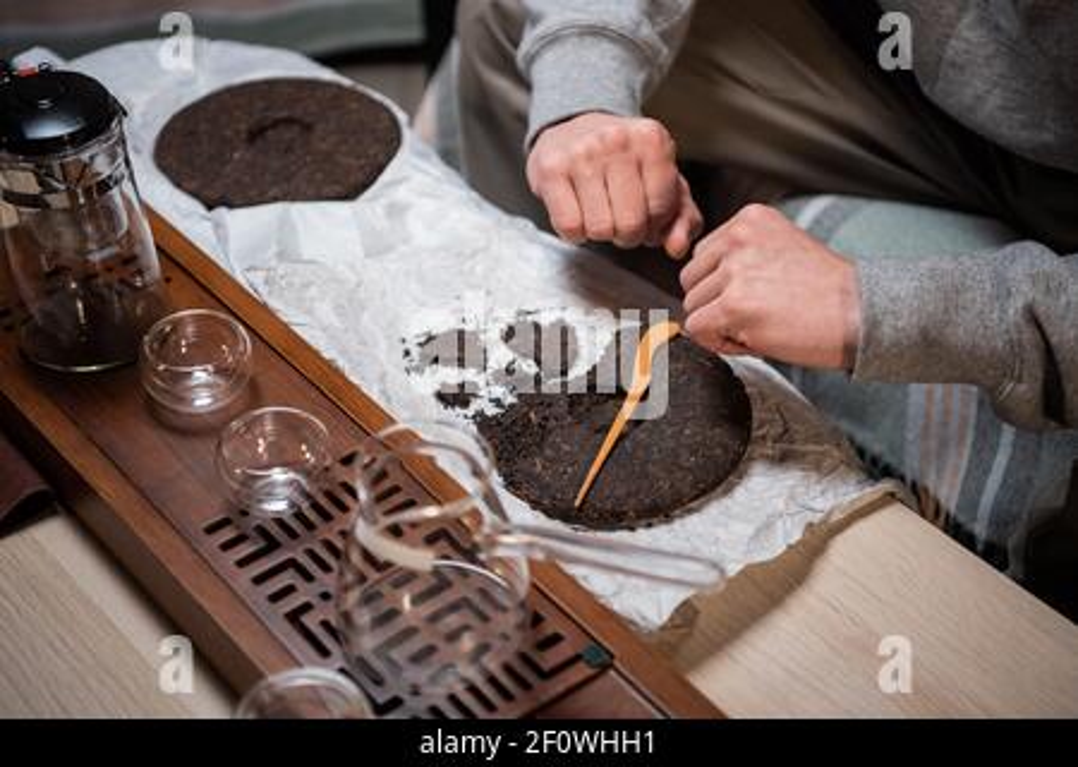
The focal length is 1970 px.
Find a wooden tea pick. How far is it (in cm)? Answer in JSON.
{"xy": [631, 399], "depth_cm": 131.0}
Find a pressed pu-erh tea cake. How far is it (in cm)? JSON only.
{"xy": [640, 451], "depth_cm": 128.3}
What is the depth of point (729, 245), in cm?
129.9
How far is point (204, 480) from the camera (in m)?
1.200
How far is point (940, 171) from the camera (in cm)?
157.4
